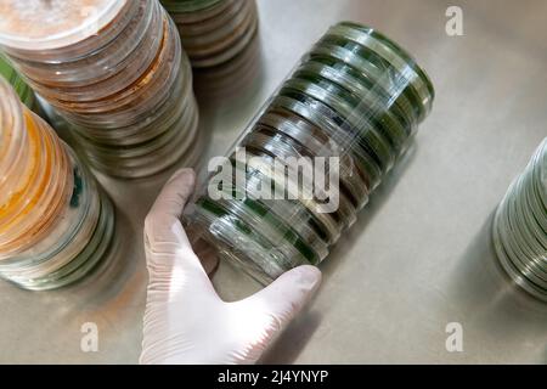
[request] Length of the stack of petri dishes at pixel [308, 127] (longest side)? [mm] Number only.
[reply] 162
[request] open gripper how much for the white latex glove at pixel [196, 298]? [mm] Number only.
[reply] 99
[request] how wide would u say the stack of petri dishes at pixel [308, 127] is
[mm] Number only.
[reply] 82
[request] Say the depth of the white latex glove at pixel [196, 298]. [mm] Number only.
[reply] 538
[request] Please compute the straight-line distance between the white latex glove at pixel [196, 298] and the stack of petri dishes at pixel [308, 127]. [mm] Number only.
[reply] 122
